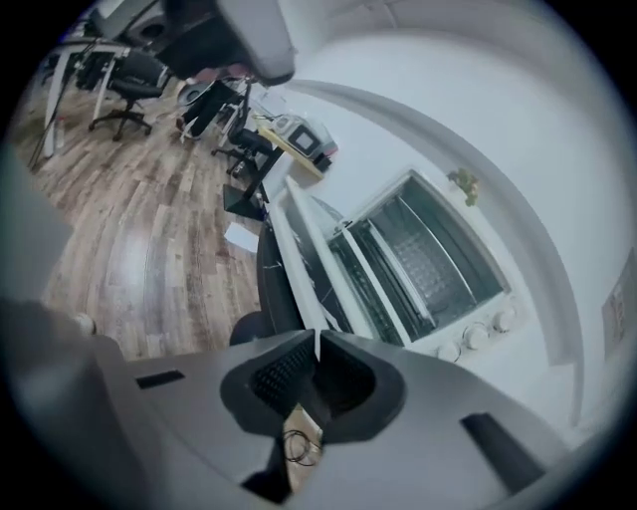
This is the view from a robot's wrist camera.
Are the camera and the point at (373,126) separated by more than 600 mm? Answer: yes
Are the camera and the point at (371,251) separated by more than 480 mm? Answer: no
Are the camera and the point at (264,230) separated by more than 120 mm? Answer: yes
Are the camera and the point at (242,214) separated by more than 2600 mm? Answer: no
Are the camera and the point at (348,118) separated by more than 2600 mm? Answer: no
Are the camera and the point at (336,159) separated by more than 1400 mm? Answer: no
